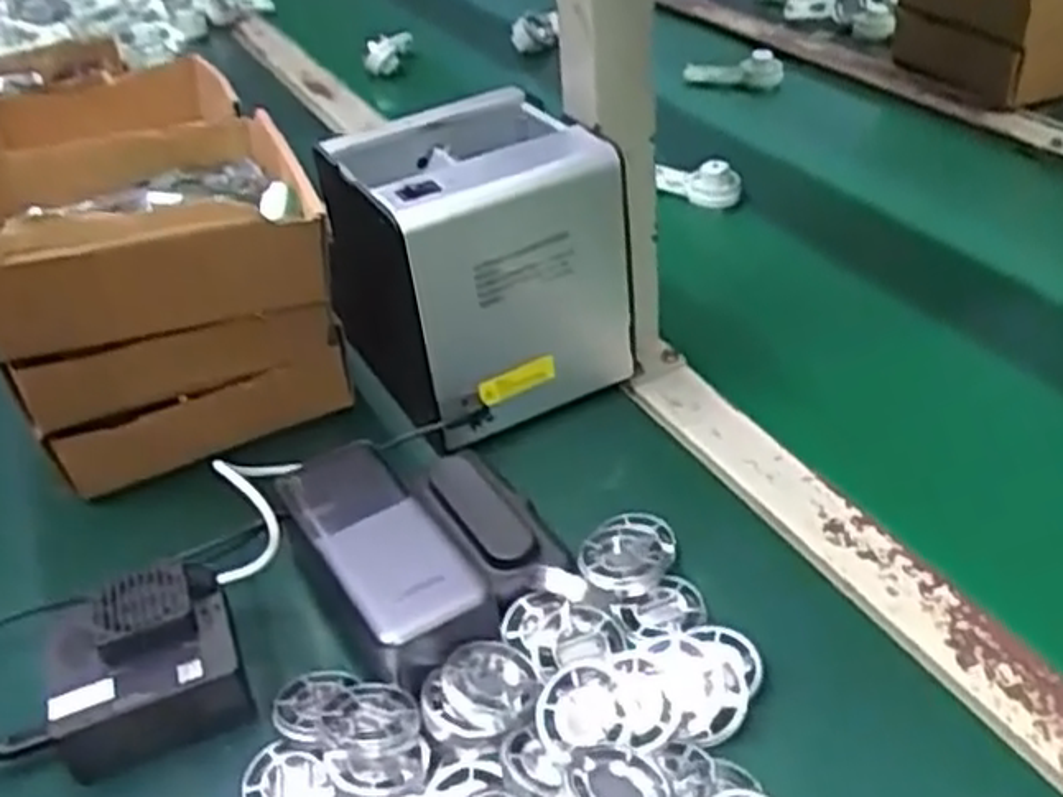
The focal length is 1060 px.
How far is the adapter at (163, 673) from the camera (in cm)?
46.0
